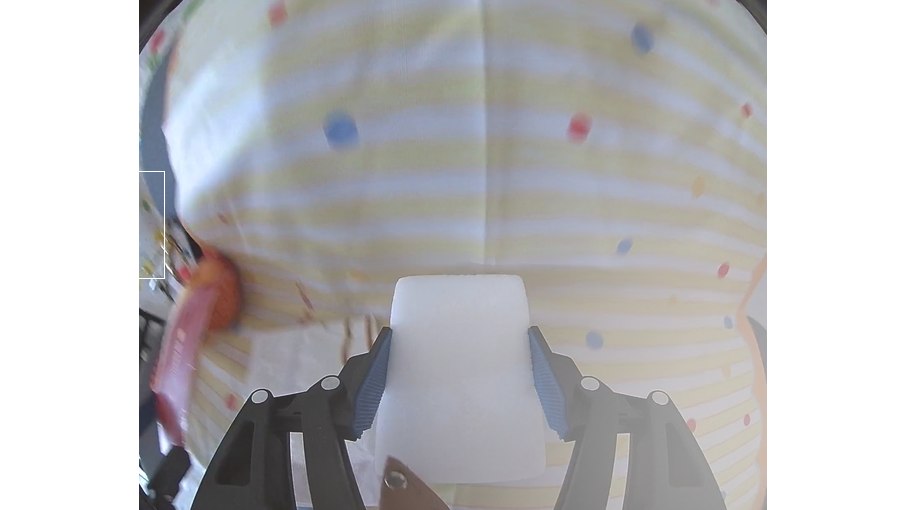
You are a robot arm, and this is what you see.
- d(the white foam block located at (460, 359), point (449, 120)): 10.0 centimeters.
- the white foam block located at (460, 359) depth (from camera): 10.7 centimeters.
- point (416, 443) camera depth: 8.5 centimeters.
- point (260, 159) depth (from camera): 9.9 centimeters.
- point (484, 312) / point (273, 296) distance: 20.9 centimeters.
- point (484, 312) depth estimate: 12.1 centimeters.
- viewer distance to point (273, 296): 20.5 centimeters.
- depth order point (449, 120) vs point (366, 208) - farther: Point (366, 208).
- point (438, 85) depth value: 8.0 centimeters.
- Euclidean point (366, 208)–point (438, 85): 6.7 centimeters.
